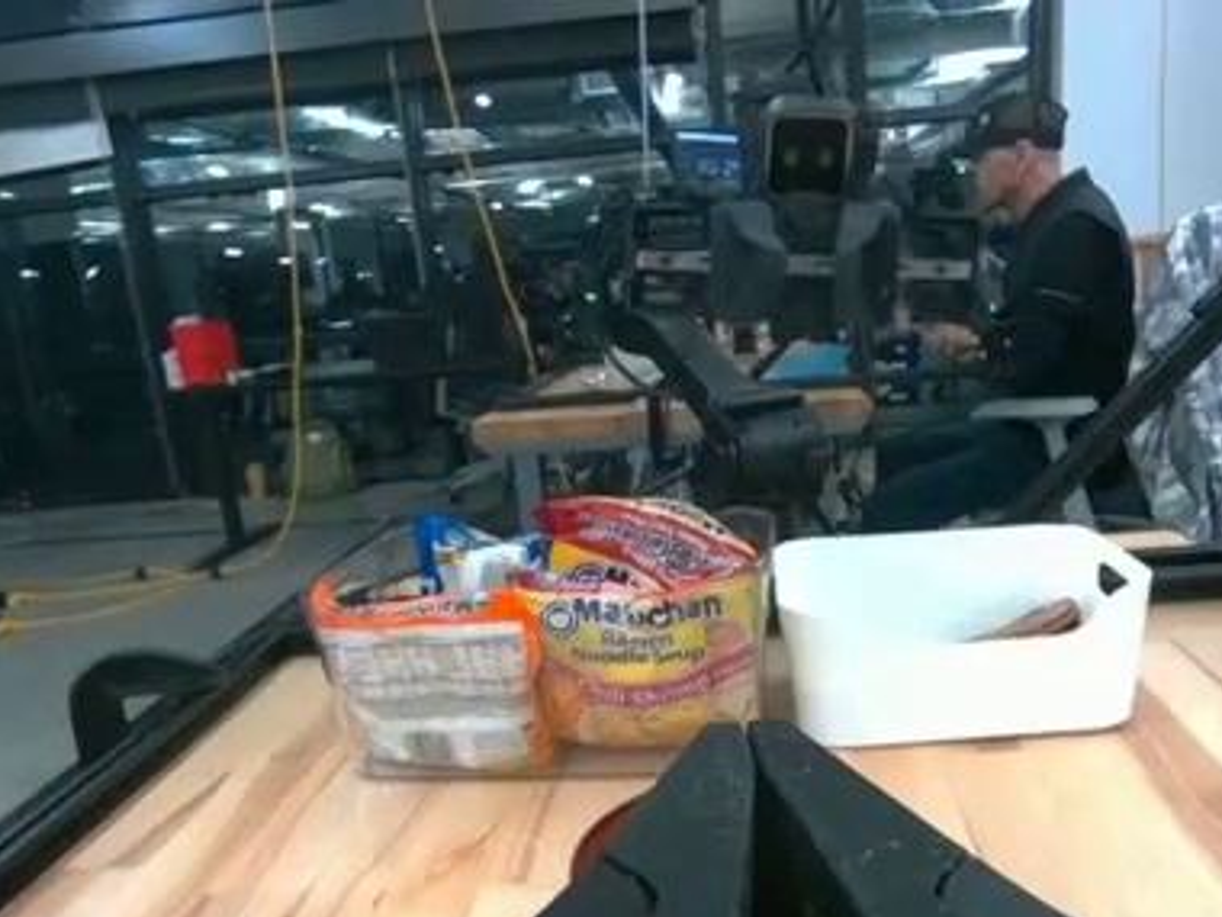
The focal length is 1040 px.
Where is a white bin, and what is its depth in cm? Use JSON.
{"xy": [947, 674], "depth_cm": 57.0}
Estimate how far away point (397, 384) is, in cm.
447.0
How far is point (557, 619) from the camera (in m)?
0.567
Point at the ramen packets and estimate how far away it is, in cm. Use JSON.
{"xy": [654, 645], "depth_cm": 56.9}
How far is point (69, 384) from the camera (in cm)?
453.1
